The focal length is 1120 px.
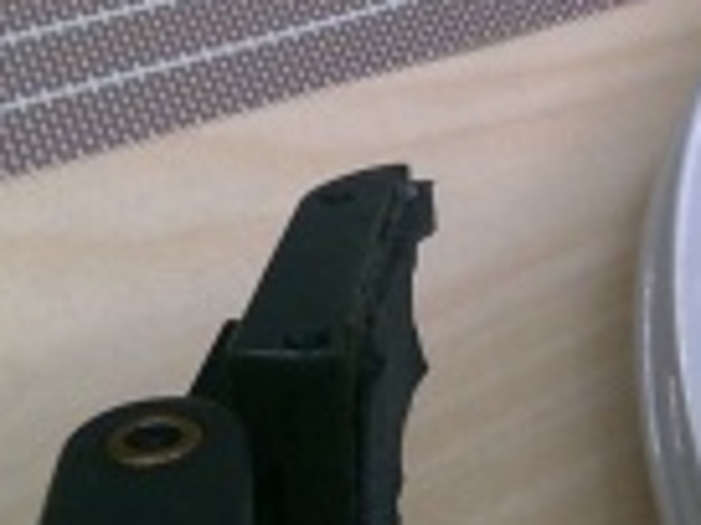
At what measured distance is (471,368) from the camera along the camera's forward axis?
174 millimetres

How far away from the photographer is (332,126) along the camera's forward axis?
19.0 centimetres

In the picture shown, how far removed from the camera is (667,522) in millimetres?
152

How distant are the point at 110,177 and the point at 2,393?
0.037m

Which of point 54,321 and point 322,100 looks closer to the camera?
point 54,321

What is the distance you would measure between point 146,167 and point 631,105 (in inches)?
3.33

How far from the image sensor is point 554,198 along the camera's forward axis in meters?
0.188

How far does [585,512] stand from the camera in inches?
6.54

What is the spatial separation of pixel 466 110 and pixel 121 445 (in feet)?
0.432

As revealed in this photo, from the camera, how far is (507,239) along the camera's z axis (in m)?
0.184

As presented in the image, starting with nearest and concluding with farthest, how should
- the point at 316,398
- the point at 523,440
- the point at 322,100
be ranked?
the point at 316,398 < the point at 523,440 < the point at 322,100

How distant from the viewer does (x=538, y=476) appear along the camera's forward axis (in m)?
0.168

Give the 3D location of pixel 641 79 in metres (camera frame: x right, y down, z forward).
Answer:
(0.054, -0.034, 0.200)

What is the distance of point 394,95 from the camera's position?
0.194 metres

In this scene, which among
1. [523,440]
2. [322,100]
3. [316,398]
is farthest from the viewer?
[322,100]

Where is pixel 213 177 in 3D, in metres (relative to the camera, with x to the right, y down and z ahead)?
(-0.021, -0.014, 0.184)

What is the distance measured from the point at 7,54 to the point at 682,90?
0.117 meters

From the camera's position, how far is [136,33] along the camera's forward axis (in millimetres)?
194

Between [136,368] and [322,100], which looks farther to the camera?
[322,100]

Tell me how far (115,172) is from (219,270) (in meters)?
0.023

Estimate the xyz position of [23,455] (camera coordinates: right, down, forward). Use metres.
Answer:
(-0.044, 0.026, 0.164)

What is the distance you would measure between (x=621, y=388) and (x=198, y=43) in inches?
3.59
